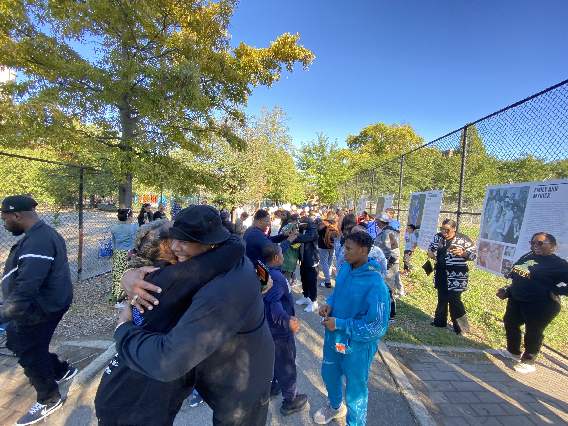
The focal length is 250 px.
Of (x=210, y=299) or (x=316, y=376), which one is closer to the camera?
(x=210, y=299)

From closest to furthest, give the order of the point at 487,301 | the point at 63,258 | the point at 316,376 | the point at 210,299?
the point at 210,299, the point at 63,258, the point at 316,376, the point at 487,301

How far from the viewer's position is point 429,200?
5711 millimetres

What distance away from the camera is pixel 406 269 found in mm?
7734

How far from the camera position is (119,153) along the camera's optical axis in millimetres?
3973

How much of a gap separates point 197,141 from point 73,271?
490cm

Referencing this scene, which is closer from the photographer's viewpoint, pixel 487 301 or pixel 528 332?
pixel 528 332

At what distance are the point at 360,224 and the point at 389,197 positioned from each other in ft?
10.1

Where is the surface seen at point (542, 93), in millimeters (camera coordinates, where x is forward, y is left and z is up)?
(3189, -3247, 1501)

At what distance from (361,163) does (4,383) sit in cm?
3223

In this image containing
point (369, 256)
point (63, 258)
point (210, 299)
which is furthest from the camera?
point (369, 256)

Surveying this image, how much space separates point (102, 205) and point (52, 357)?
6306mm

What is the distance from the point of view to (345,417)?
2.50 meters

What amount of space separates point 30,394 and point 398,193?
9250 mm

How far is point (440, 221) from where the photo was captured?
22.1ft

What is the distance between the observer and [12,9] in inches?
121

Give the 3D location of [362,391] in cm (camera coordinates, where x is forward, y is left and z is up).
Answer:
(212, -66, -149)

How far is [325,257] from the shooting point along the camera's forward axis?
6371 millimetres

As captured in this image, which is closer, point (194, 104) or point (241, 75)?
point (194, 104)

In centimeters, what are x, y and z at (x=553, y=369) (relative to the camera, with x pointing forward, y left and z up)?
(338, -358, -208)

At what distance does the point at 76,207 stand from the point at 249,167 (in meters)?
11.4

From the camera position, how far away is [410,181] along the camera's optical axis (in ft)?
25.0

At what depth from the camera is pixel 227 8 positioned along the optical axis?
520cm
